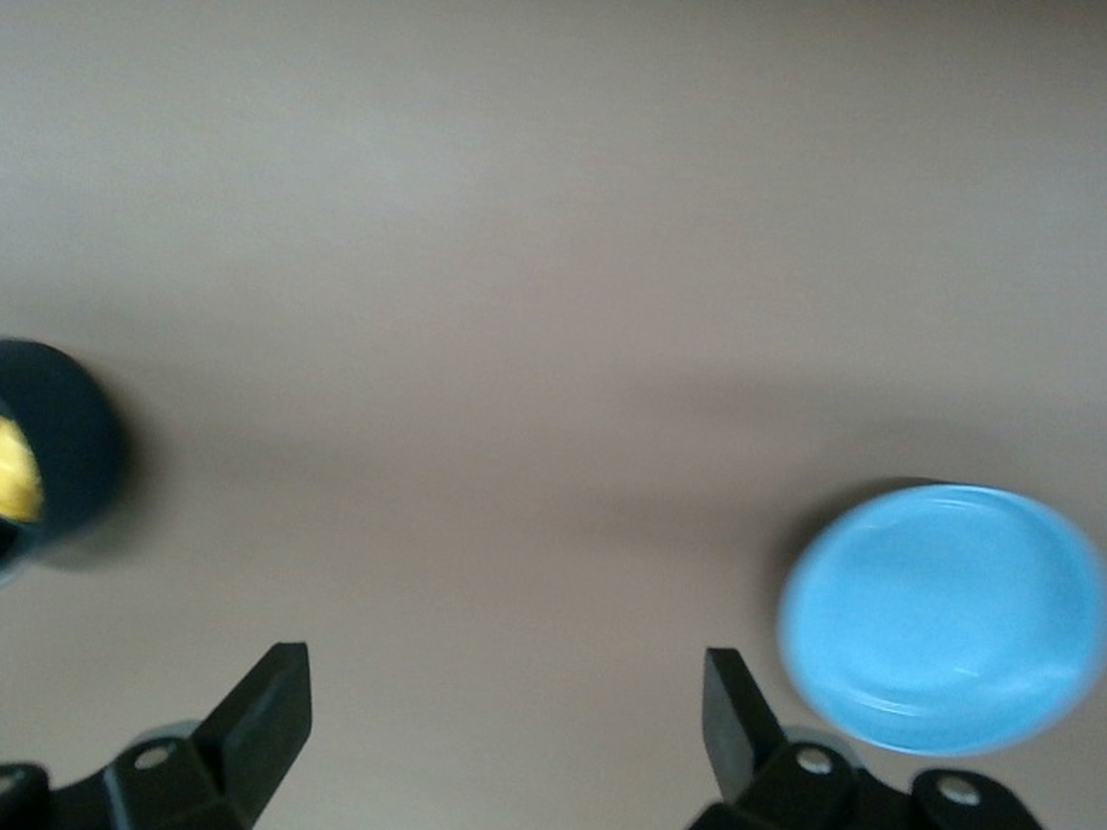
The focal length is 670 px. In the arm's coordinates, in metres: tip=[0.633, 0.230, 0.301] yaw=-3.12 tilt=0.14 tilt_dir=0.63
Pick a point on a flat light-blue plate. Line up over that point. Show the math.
Flat light-blue plate: at (943, 618)
Going straight down, the gripper lands at: (589, 418)
Error right in the picture ≈ 0.243 m
Error up in the picture ≈ -0.137 m
Picture right, in the arm's axes = (cos(yaw), sin(yaw)) = (cos(-3.12), sin(-3.12)) = (-1.000, -0.022)
Picture up, in the arm's axes = (-sin(yaw), cos(yaw)) = (0.022, -1.000)
Move = error right * picture right + error up * picture up = 0.243 * (-1.000, -0.022) + (-0.137) * (0.022, -1.000) = (-0.246, 0.132) m
Goal = tip + move = (0.633, 0.230) + (-0.246, 0.132) = (0.387, 0.362) m
Distance to move = sqrt((-0.246)^2 + 0.132^2) = 0.279 m
Lined up before moving (within 0.02 m)? 0.279 >= 0.02, so no
